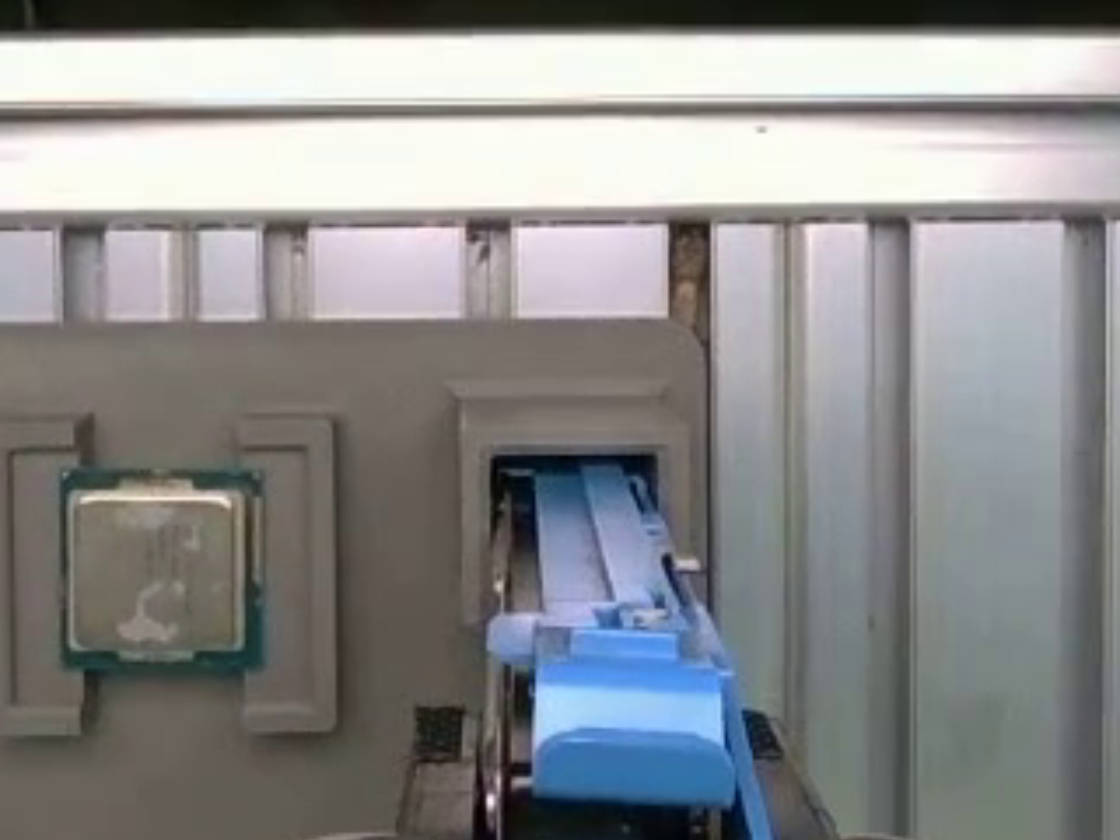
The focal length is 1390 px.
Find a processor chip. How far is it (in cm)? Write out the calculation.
Pixel: (159, 547)
Edges: (161, 474), (161, 666)
Span in the image = 666 − 474 = 192 px
Real span ≈ 3.6 cm
Distance from the camera = focal length × real span / span in the image = 1390 × 3.6 / 192 = 26.1 cm
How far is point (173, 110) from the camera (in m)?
0.272
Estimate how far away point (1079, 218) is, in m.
0.278
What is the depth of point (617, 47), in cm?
27.4
